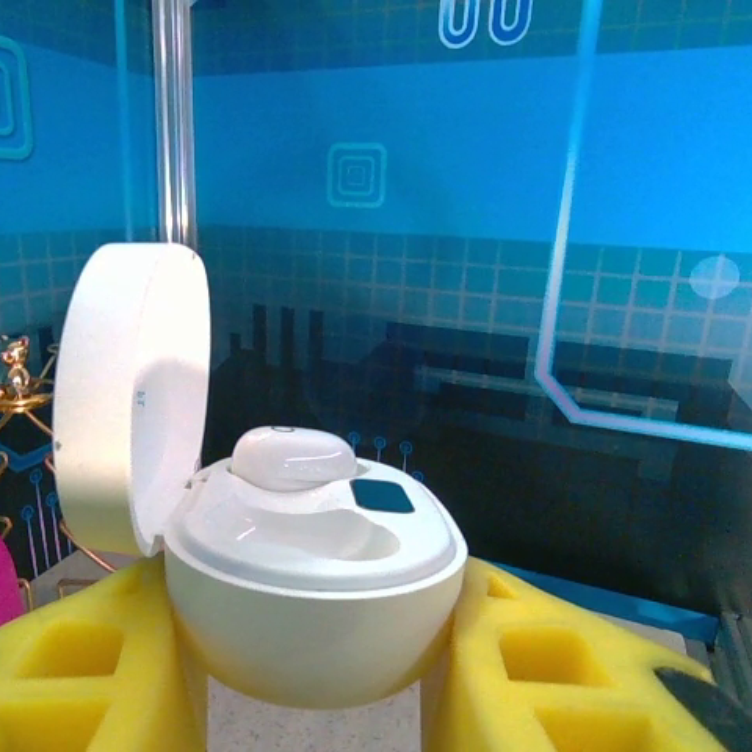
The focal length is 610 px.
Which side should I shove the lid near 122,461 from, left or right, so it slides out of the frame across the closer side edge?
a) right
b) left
a

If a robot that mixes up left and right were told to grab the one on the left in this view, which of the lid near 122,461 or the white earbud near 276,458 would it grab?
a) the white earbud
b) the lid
a

